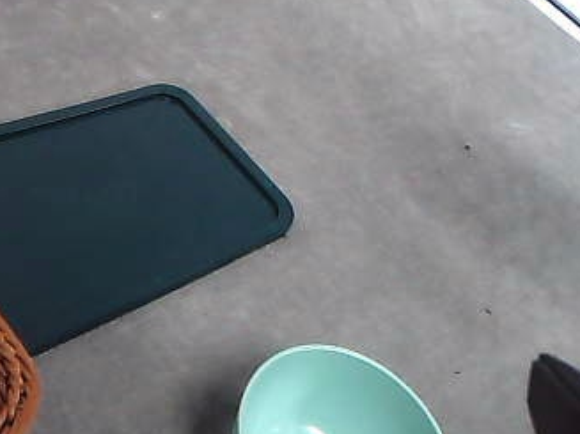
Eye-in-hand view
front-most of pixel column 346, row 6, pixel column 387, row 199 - pixel column 387, row 199
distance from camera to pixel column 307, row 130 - 680 millimetres
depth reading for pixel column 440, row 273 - 622 millimetres
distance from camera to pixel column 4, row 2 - 633 millimetres
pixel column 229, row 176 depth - 594 millimetres
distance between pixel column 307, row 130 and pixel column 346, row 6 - 238 millimetres
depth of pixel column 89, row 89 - 603 millimetres
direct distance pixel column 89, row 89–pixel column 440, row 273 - 302 millimetres
